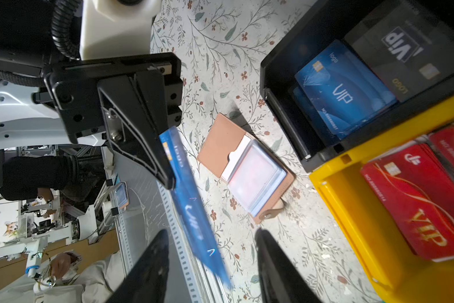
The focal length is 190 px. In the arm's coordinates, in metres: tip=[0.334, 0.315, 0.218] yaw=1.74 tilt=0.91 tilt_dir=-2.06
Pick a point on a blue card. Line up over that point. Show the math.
Blue card: at (187, 198)
Spot straight below the gripper: (319, 184)
Gap right in the image ≈ -0.026 m
Gap up in the image ≈ 0.014 m (as if seen from straight overhead; perspective puts the point's pixel below the landing spot)
Image right, in the arm's axes = (cos(yaw), sin(yaw)) = (cos(1.74), sin(1.74)) = (-0.168, 0.986)
Image up, in the arm's axes = (-sin(yaw), cos(yaw)) = (-0.986, -0.168)
Move = gap right · image right + gap up · image up = -0.026 · (-0.168, 0.986) + 0.014 · (-0.986, -0.168) = (-0.009, -0.028) m
Target = tip + move = (0.334, 0.315) + (-0.009, -0.028) = (0.325, 0.287) m
Length of the move = √((-0.009)² + (-0.028)²) = 0.029 m
Lined up before moving (within 0.02 m)? 0.029 ≥ 0.02, so no
